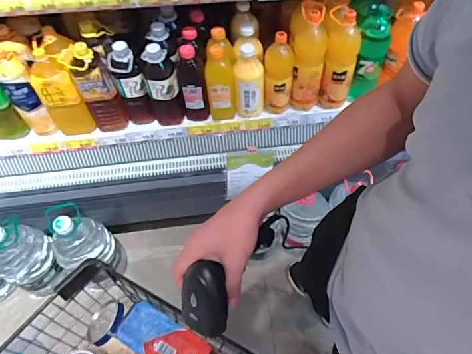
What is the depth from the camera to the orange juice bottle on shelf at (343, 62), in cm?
123.9
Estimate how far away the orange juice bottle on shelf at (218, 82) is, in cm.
129.0
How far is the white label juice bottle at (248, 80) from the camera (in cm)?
125.3
